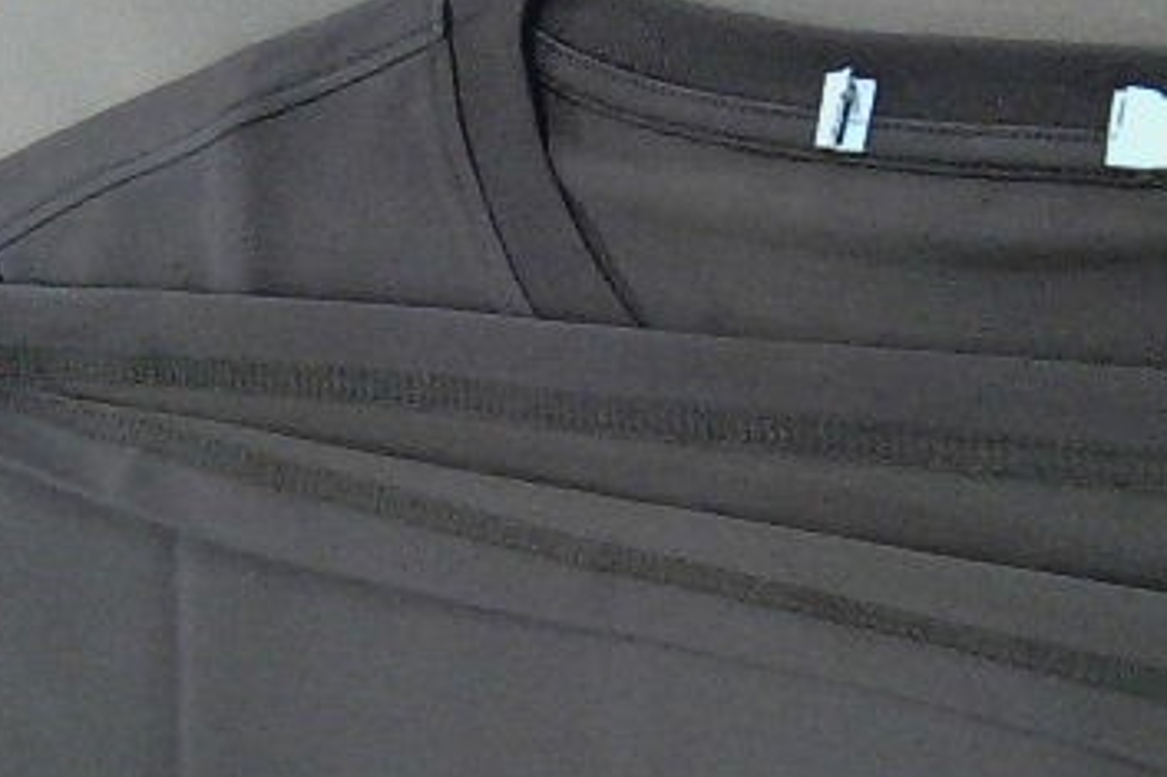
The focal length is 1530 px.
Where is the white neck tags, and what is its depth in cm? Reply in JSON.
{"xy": [844, 107], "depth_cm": 27.0}
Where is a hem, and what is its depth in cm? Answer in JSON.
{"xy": [821, 454], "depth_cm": 28.2}
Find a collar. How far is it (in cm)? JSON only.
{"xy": [990, 94], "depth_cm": 26.3}
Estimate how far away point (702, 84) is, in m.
0.282
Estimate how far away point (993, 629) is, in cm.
27.3
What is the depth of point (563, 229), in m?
0.295
